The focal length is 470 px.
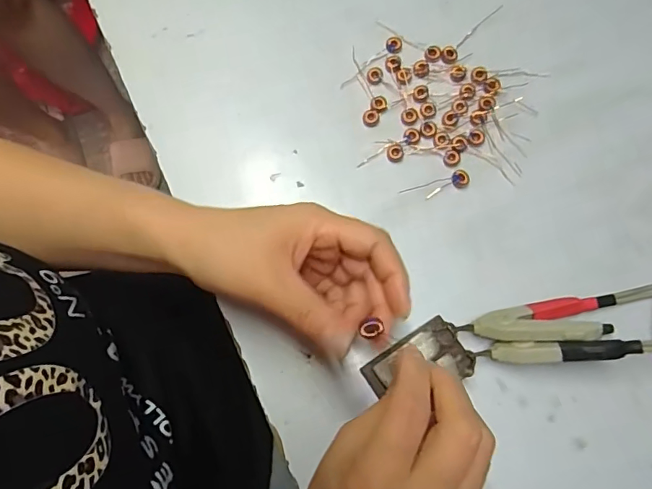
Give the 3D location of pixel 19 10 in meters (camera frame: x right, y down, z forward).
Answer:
(-0.483, -0.369, 0.736)

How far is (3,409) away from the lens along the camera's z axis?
177mm

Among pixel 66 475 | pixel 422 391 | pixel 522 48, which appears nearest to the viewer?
pixel 66 475

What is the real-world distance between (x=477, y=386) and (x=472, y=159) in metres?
0.164

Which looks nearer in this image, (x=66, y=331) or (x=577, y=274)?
(x=66, y=331)

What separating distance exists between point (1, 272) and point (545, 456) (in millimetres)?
332

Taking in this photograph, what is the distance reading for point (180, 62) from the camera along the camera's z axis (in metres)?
0.389

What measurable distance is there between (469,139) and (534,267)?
10.7cm

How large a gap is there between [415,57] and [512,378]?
0.254 m

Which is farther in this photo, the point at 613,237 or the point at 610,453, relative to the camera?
the point at 613,237

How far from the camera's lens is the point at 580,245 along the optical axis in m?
0.336

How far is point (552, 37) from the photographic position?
0.384 m

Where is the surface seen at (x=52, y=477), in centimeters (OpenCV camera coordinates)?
(-10.7, 9.1, 18.3)

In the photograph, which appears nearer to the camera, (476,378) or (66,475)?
(66,475)

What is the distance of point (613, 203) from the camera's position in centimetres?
34.4

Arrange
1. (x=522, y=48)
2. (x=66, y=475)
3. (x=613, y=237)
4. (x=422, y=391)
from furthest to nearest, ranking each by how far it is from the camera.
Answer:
(x=522, y=48) → (x=613, y=237) → (x=422, y=391) → (x=66, y=475)

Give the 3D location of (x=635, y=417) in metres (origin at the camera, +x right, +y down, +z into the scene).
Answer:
(0.201, 0.113, 0.303)

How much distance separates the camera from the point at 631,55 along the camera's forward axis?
376 mm

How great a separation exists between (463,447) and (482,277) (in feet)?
0.497

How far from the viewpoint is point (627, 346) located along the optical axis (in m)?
0.284

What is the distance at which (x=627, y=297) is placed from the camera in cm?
32.2

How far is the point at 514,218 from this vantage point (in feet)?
1.127

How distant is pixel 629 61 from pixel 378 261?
0.964 ft
